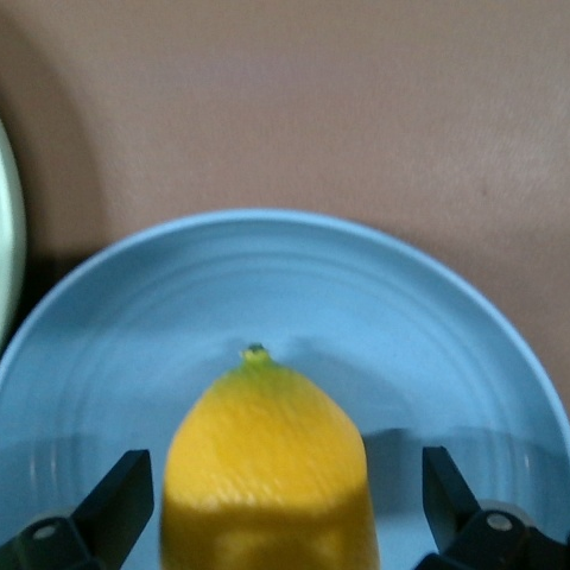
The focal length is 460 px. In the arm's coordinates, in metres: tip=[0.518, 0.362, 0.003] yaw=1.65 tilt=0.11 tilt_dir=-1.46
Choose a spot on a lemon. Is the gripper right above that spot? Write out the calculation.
Lemon: pixel (266, 477)
Where the gripper would land: (288, 454)
Offset right in the image ≈ 0.004 m
Offset up in the image ≈ 0.020 m (measured in the arm's xy plane; from this camera angle, the point appears below the landing spot)
Image right, in the arm's axes = (cos(yaw), sin(yaw)) = (cos(1.65), sin(1.65)) = (-0.079, 0.997)
Image up, in the arm's axes = (-sin(yaw), cos(yaw)) = (-0.997, -0.079)
Move = offset right * image right + offset up * image up = 0.004 * (-0.079, 0.997) + 0.020 * (-0.997, -0.079) = (-0.020, 0.002) m
New position = tip + move = (0.518, 0.362) + (-0.020, 0.002) = (0.498, 0.364) m
Length of the move = sqrt((-0.020)^2 + 0.002^2) = 0.02010 m
Lined up (within 0.02 m)? 0.02010 >= 0.02, so no
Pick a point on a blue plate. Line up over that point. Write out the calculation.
Blue plate: pixel (106, 367)
Where the gripper would land: (288, 454)
Offset right in the image ≈ -0.062 m
Offset up in the image ≈ 0.033 m
Image right, in the arm's axes = (cos(yaw), sin(yaw)) = (cos(1.65), sin(1.65)) = (-0.079, 0.997)
Image up, in the arm's axes = (-sin(yaw), cos(yaw)) = (-0.997, -0.079)
Move = offset right * image right + offset up * image up = -0.062 * (-0.079, 0.997) + 0.033 * (-0.997, -0.079) = (-0.028, -0.064) m
New position = tip + move = (0.518, 0.362) + (-0.028, -0.064) = (0.490, 0.298) m
Length of the move = sqrt((-0.028)^2 + (-0.064)^2) = 0.070 m
Lined up before moving (within 0.02 m)? 0.070 >= 0.02, so no
